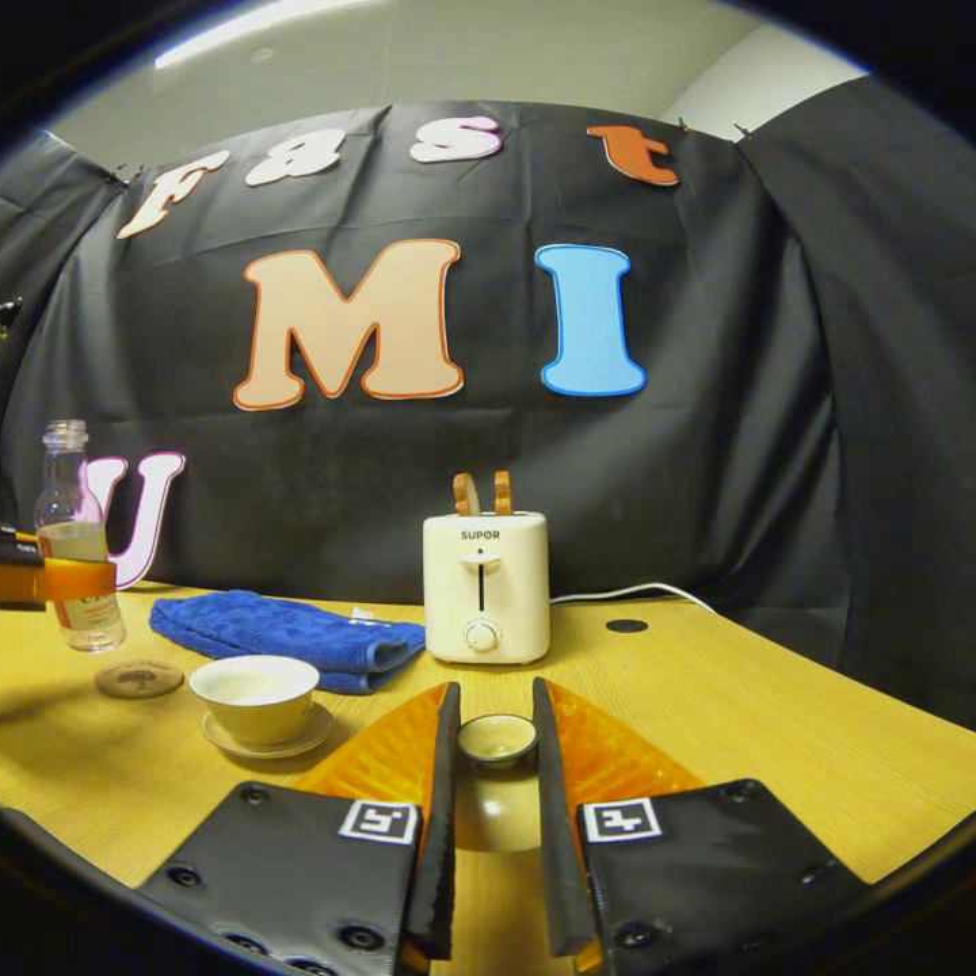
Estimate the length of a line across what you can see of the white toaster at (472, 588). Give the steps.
Real size ≈ 12.7 cm
Opposite edges: (425, 590), (548, 586)
Apparent size = √((548 - 425)² + (590 - 586)²) = 123 px
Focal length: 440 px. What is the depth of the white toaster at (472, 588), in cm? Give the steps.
Depth = focal length × real size / apparent size = 440 × 12.7 / 123 = 45.4 cm
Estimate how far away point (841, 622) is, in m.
0.519
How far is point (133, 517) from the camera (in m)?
0.635
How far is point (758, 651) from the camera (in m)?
0.383
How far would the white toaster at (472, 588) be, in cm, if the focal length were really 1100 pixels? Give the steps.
Depth = focal length × real size / apparent size = 1100 × 12.7 / 123 = 113.6 cm
